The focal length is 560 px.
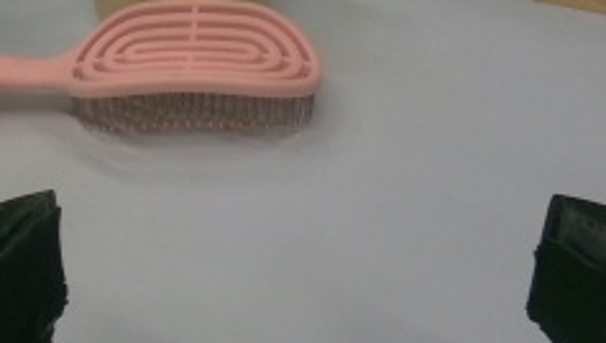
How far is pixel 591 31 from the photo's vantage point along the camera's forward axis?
1.169ft

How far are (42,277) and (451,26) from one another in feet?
1.050

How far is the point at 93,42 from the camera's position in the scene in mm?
257

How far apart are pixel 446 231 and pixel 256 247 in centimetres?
7.2

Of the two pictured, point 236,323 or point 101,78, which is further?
point 101,78

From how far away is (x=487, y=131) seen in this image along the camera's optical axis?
0.882 feet

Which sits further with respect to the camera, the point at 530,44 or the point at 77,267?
the point at 530,44

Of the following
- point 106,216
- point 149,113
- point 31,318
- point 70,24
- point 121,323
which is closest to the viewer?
point 31,318

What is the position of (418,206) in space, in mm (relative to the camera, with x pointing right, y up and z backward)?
(45, -14, -227)

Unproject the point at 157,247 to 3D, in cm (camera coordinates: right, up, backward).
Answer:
(-5.4, -2.8, -20.1)

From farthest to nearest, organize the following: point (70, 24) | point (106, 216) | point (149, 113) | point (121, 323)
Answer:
point (70, 24), point (149, 113), point (106, 216), point (121, 323)

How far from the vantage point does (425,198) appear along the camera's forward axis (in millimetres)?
231

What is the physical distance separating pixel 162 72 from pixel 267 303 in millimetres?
108

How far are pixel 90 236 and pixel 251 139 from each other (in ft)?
0.283

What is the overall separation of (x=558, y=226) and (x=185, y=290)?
12.9 cm

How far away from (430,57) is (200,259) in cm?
18.9

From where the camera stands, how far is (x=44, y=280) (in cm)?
7.7

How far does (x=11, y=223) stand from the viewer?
0.239 ft

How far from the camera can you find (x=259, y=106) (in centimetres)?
25.0

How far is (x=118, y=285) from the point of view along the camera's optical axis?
0.609ft

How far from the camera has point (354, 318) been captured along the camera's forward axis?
184 mm

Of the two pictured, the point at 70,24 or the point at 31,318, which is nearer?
the point at 31,318

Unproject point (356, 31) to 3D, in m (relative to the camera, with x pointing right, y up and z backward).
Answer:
(0.031, 0.083, -0.341)
